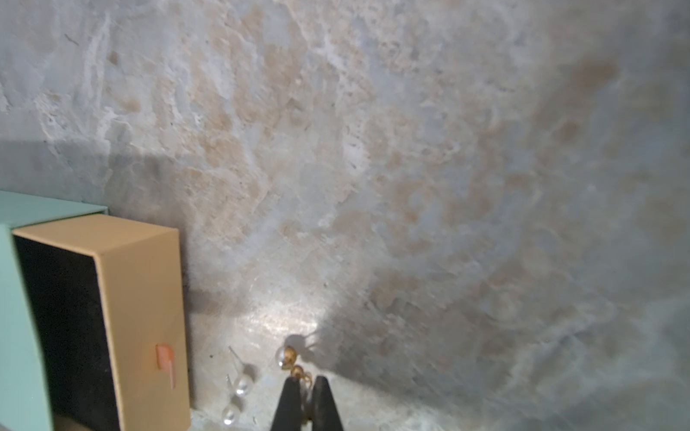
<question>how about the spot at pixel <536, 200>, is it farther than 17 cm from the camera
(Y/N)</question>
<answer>N</answer>
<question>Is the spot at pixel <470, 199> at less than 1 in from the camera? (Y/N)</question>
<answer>N</answer>
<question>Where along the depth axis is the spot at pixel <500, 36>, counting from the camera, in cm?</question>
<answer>about 7.7 cm</answer>
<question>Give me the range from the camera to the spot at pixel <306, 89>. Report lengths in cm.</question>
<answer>about 8.9 cm</answer>
